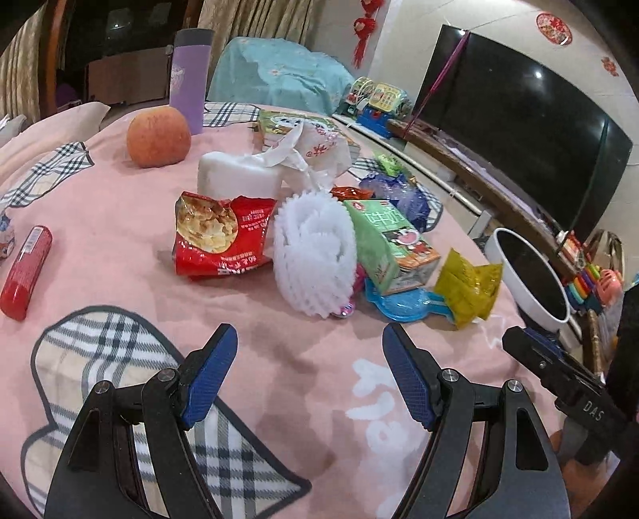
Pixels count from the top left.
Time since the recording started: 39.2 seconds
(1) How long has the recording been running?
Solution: 39.2 seconds
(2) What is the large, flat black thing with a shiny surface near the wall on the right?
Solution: A television
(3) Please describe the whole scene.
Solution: A pink cloth with checked patches is spread out under a jumble of snack packets, a fruit, a tall bottle and other small items. A large television stands to the right, with red decorations on the wall behind. Black gripper jaws with blue pads reach in from the bottom of the view.
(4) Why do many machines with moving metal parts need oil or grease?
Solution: It reduces friction, so the parts wear less and stay cooler.
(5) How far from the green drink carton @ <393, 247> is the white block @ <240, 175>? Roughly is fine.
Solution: around 14 cm
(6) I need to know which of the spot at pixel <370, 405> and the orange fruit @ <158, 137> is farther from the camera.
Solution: the orange fruit @ <158, 137>
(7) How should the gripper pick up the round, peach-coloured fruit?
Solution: Close the jaws gently around its sides so the soft skin doesn't bruise.
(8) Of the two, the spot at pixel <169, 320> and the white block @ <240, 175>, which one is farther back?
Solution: the white block @ <240, 175>
